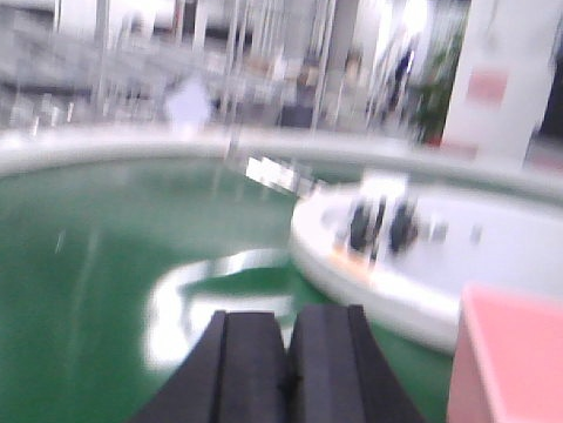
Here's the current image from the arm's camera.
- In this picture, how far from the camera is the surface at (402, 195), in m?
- Depth: 1.075m.
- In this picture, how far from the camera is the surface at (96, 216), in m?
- Depth: 0.818m.
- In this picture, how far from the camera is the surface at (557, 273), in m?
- Depth: 1.052m.
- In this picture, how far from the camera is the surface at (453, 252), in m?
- Depth: 1.109m.
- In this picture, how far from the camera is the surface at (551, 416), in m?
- Depth: 0.468m.
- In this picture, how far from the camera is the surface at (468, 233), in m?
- Depth: 1.106m.
